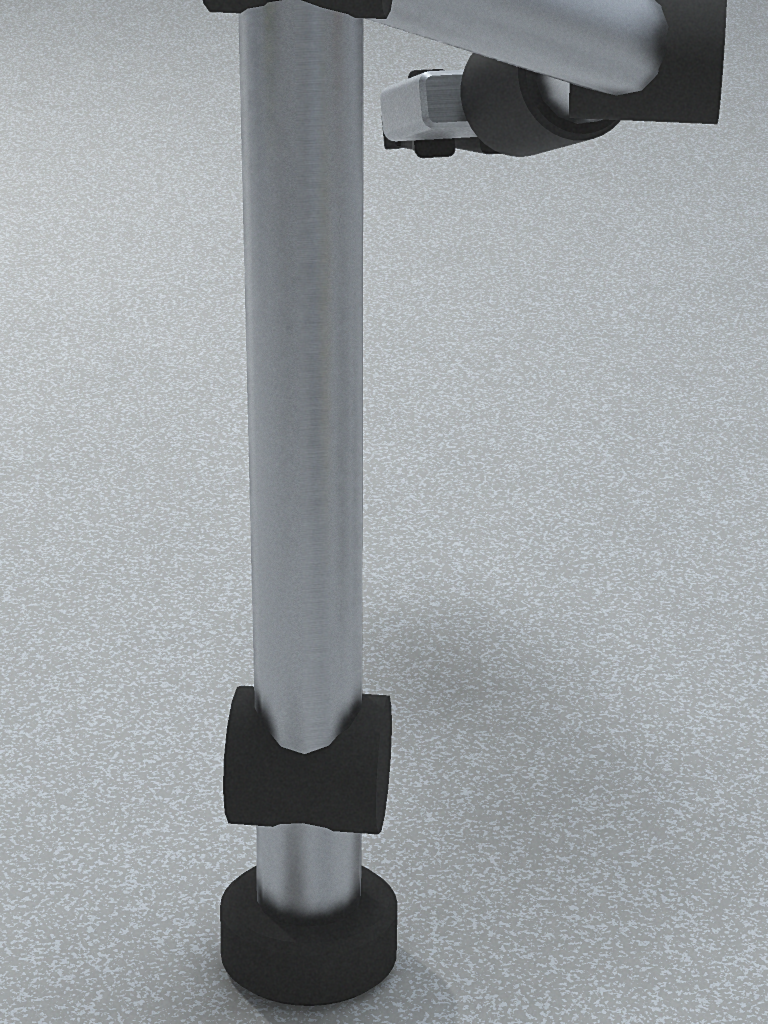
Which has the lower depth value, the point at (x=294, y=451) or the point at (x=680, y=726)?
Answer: point at (x=294, y=451)
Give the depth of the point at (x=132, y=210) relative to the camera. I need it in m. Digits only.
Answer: 2.30
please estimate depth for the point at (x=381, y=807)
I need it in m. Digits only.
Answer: 1.11
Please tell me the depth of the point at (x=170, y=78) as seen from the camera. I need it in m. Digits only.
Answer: 2.79
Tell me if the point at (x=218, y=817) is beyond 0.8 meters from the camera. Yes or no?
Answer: yes
